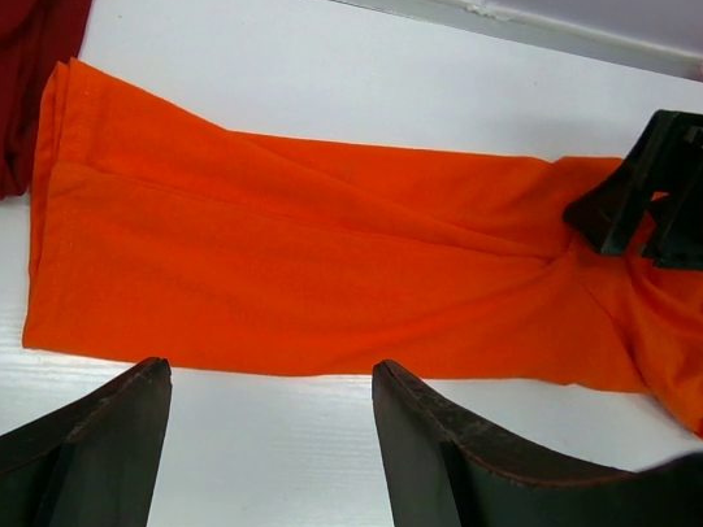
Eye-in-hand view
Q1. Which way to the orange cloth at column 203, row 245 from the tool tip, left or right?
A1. left

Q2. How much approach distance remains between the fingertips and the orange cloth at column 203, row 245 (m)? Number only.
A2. 0.182

